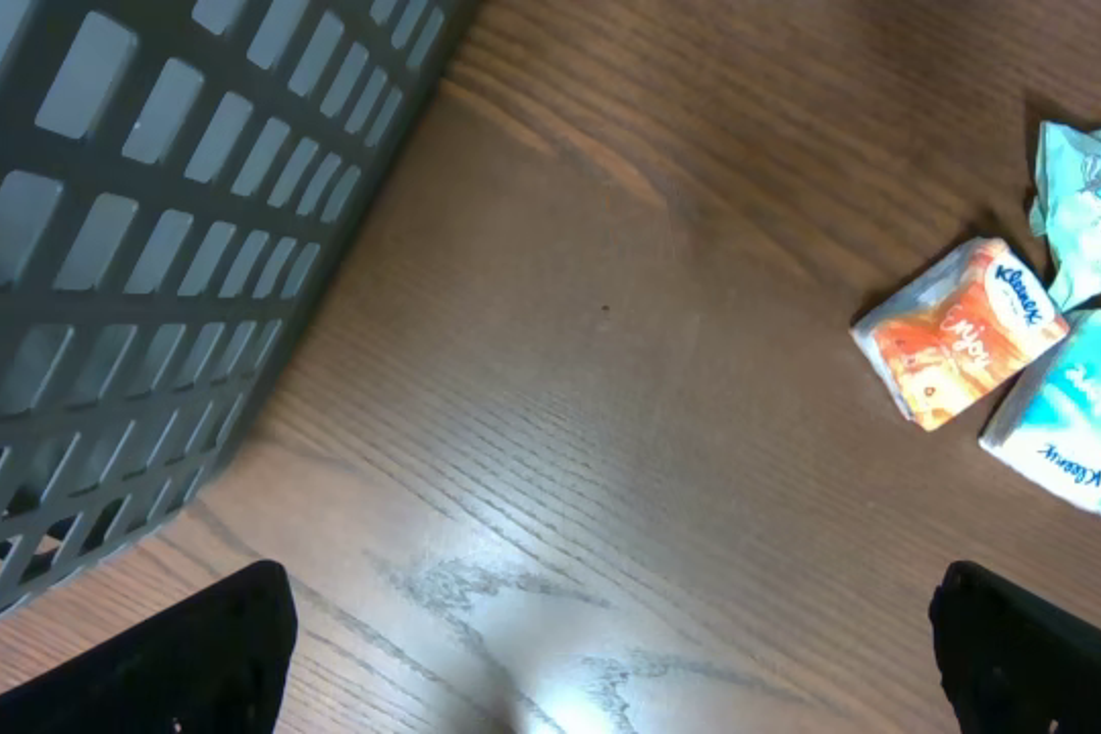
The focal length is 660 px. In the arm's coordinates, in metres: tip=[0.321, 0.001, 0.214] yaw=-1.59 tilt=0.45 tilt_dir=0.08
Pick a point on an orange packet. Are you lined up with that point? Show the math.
Orange packet: at (971, 323)
Going straight down, the gripper lands at: (625, 438)
Gap right in the image ≈ 0.143 m
Gap up in the image ≈ 0.054 m
Image right, in the arm's axes = (cos(yaw), sin(yaw)) = (cos(-1.59), sin(-1.59)) = (-0.019, -1.000)
Image up, in the arm's axes = (-sin(yaw), cos(yaw)) = (1.000, -0.019)
Move = gap right · image right + gap up · image up = 0.143 · (-0.019, -1.000) + 0.054 · (1.000, -0.019) = (0.051, -0.144) m
Target = tip + move = (0.321, 0.001) + (0.051, -0.144) = (0.372, -0.143) m
Length of the move = √(0.051² + (-0.144)²) = 0.153 m
Lined up (within 0.02 m)? 0.153 ≥ 0.02, so no
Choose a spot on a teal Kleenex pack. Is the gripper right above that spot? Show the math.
Teal Kleenex pack: at (1087, 408)
Going straight down, the gripper lands at: (625, 438)
Gap right in the image ≈ 0.193 m
Gap up in the image ≈ 0.019 m
Image right, in the arm's axes = (cos(yaw), sin(yaw)) = (cos(-1.59), sin(-1.59)) = (-0.019, -1.000)
Image up, in the arm's axes = (-sin(yaw), cos(yaw)) = (1.000, -0.019)
Move = gap right · image right + gap up · image up = 0.193 · (-0.019, -1.000) + 0.019 · (1.000, -0.019) = (0.015, -0.193) m
Target = tip + move = (0.321, 0.001) + (0.015, -0.193) = (0.336, -0.192) m
Length of the move = √(0.015² + (-0.193)²) = 0.194 m
Lined up (within 0.02 m)? 0.194 ≥ 0.02, so no
